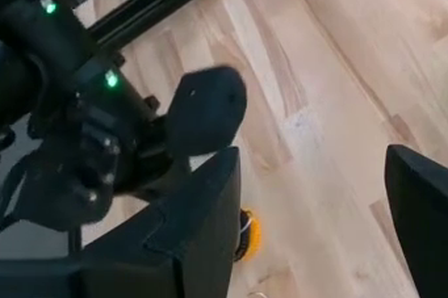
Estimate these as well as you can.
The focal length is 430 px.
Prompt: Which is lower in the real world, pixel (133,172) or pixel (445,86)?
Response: pixel (445,86)

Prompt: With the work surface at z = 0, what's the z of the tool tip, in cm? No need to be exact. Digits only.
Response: 27

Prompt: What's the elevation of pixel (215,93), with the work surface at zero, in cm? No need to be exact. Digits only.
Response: 17

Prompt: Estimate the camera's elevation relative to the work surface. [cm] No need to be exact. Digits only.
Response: 37

